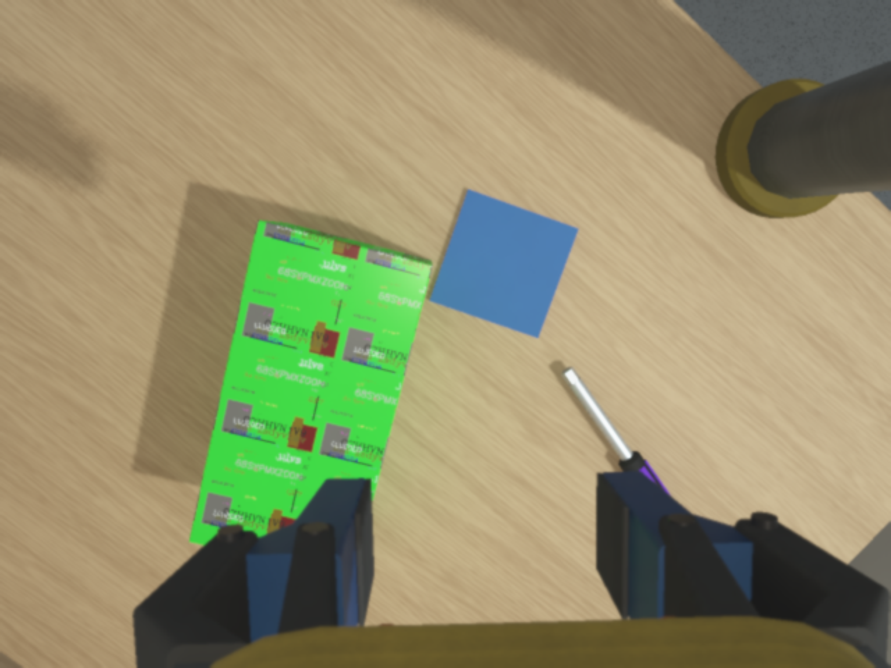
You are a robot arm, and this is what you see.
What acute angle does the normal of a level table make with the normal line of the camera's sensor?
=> 9°.
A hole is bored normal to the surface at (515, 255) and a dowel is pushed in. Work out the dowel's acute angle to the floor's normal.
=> 0°.
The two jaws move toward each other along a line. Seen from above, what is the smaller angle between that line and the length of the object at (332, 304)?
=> 74°.
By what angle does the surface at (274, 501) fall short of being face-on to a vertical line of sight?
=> 0°.
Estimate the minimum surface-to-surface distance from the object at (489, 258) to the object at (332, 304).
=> 0.6 cm.
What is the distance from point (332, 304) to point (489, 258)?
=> 12.6 cm.
